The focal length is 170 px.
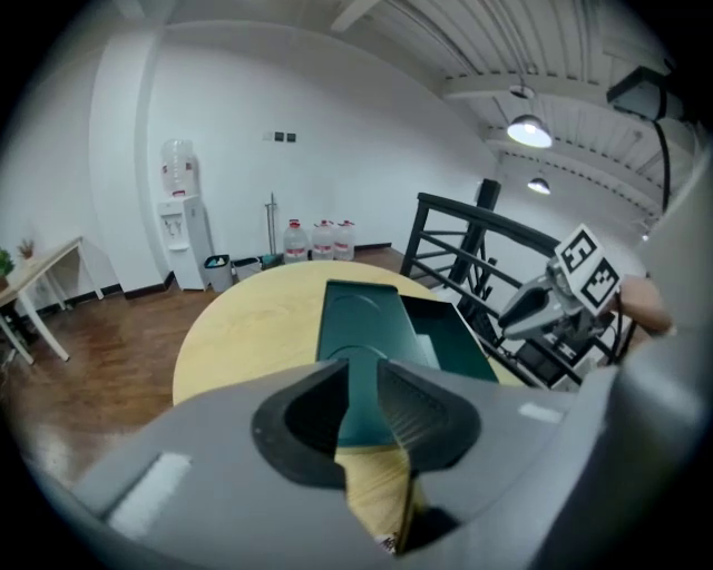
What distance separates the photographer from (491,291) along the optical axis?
387.3 centimetres

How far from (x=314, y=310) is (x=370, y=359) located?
19.5 cm

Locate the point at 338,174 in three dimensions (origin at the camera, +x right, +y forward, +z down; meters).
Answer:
(-0.182, 1.622, -1.172)

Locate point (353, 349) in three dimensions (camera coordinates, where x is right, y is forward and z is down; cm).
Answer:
(-0.2, 19.2, 8.0)

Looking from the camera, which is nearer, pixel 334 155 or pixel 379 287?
pixel 379 287

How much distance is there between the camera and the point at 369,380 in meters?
0.160

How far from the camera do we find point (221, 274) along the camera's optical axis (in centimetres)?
118.9

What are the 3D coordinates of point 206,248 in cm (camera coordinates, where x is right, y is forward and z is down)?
(-134.8, 121.5, -30.6)

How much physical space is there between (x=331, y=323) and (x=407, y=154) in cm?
251.8

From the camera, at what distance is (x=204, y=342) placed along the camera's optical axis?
22.3cm

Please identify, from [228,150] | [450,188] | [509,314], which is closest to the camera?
[509,314]

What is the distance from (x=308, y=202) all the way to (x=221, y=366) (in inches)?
69.09

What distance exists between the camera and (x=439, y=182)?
8.000 ft

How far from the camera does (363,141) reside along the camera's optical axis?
1.532 meters

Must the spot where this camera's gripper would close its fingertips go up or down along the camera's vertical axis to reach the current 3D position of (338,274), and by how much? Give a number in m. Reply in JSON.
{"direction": "up", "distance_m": 0.076}

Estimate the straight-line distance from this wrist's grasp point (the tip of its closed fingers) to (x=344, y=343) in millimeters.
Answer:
92

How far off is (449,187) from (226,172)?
3.365 metres

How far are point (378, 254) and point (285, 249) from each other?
1294 mm

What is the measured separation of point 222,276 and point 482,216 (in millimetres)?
1795

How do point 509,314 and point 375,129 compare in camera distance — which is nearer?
point 509,314

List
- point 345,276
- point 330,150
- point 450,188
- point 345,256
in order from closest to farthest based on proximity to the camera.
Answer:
point 345,276 < point 330,150 < point 345,256 < point 450,188

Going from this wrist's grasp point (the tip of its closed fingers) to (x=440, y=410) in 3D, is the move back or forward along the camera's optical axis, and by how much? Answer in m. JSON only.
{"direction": "back", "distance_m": 0.039}

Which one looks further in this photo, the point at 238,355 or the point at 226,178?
the point at 226,178

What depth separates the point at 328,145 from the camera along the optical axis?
1394 mm

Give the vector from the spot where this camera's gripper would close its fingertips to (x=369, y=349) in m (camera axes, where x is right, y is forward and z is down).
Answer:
(0.009, 0.084, 0.028)

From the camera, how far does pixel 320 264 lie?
1.652ft

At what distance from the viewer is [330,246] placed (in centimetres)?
186.4
